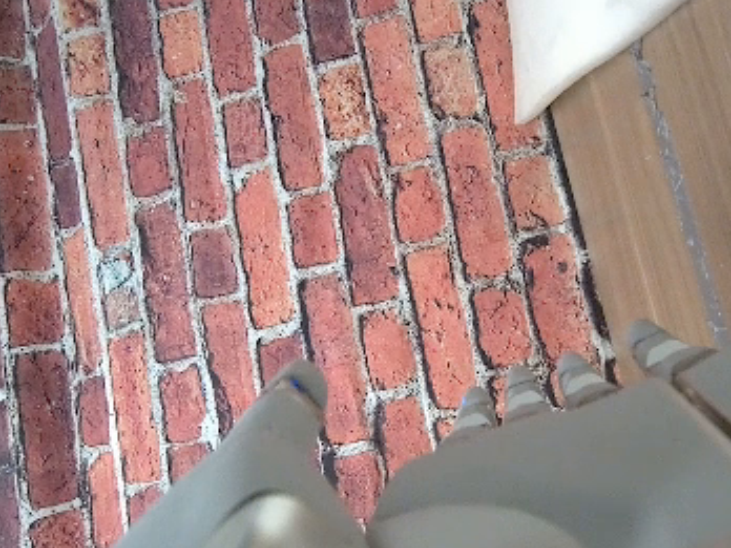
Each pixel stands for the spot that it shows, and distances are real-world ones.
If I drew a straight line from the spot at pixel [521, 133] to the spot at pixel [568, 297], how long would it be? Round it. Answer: ~19 centimetres.
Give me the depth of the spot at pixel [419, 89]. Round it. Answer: ~59 centimetres.
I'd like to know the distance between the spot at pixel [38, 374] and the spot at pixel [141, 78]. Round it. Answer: ~39 centimetres.
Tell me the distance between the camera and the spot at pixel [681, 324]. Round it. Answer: ~26 centimetres.
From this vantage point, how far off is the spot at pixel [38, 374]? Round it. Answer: ~70 centimetres.
